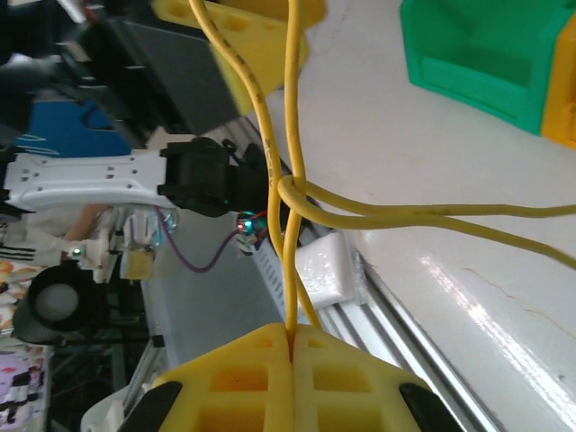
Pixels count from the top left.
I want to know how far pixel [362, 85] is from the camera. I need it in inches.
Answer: Roughly 15.3 in.
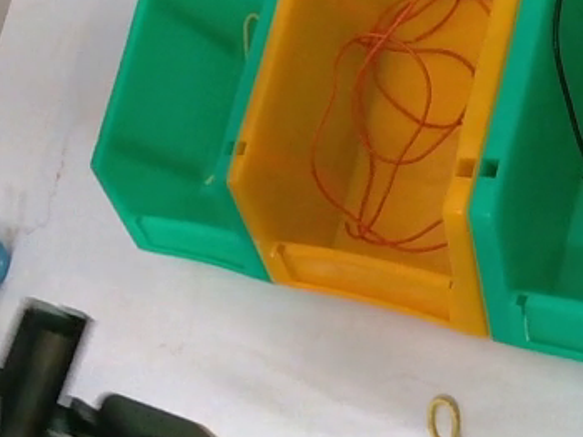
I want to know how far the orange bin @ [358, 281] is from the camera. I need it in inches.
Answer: Roughly 11.6 in.
